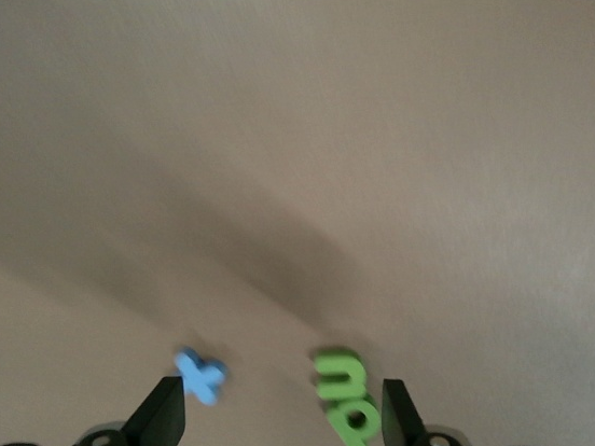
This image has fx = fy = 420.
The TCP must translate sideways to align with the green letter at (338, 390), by 2.6 cm to the right.
